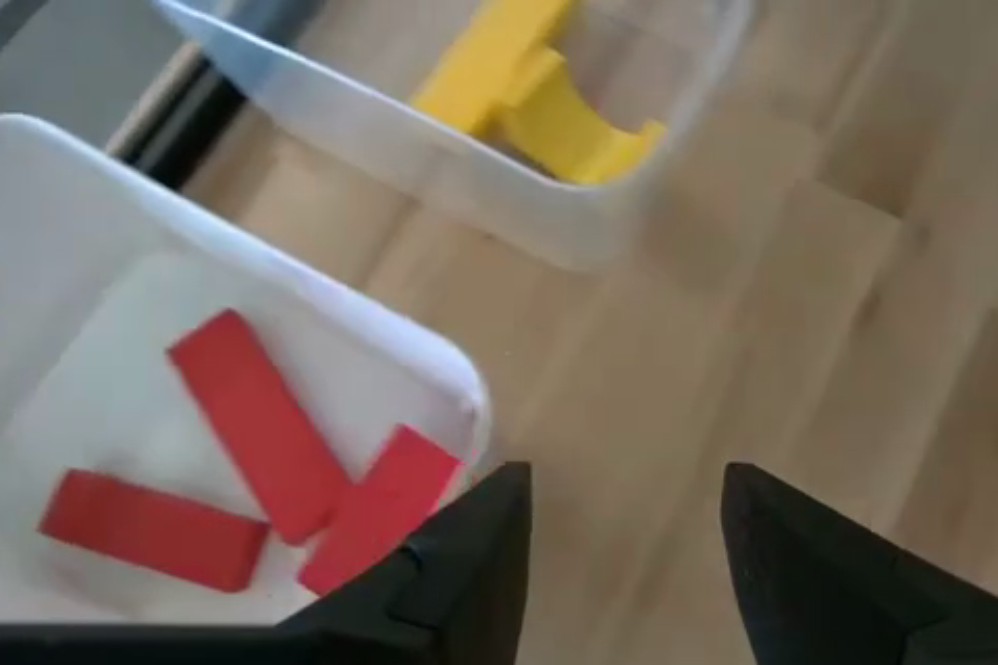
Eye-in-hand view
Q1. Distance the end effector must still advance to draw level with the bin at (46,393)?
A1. 14.9 cm

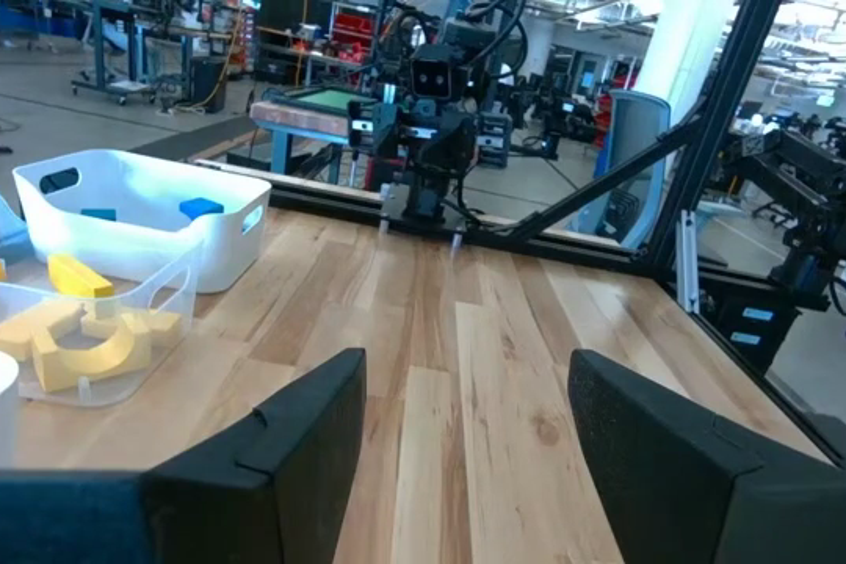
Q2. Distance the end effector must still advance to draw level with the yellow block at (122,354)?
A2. 18.0 cm

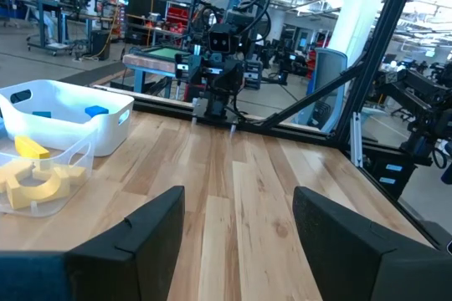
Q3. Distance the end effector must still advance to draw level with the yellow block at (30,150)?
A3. 25.6 cm

